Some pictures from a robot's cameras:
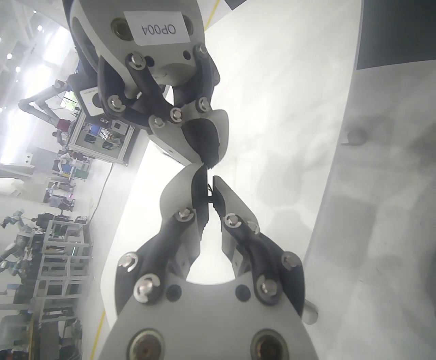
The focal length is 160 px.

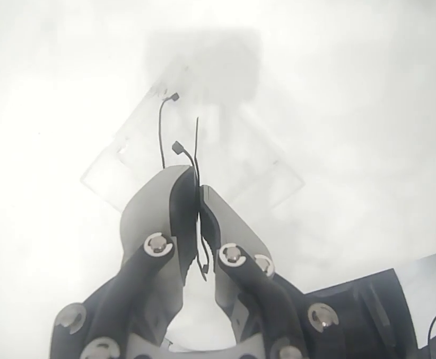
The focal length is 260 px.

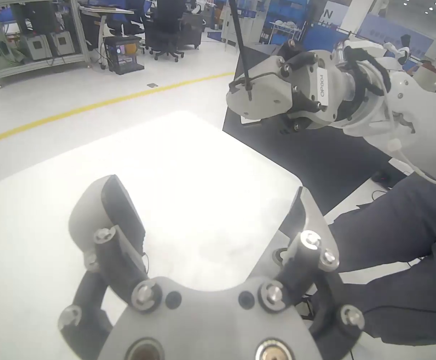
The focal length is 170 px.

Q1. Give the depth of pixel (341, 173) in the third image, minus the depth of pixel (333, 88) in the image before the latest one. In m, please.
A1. 0.522 m

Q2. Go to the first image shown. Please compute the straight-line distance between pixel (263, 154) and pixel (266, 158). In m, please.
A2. 0.009 m

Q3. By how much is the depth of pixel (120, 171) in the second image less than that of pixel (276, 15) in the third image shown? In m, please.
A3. 4.857 m

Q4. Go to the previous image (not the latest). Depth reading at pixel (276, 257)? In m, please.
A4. 0.214 m

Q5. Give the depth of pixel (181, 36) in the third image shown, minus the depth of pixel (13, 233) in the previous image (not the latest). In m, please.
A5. 3.065 m

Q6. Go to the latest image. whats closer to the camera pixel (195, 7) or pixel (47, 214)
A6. pixel (47, 214)

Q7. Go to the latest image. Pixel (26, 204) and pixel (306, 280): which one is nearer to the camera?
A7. pixel (306, 280)

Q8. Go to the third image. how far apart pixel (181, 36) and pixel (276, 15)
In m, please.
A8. 3.799 m

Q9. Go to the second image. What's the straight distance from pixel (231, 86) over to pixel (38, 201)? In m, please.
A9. 0.183 m

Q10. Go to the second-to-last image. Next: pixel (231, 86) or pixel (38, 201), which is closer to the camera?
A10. pixel (231, 86)

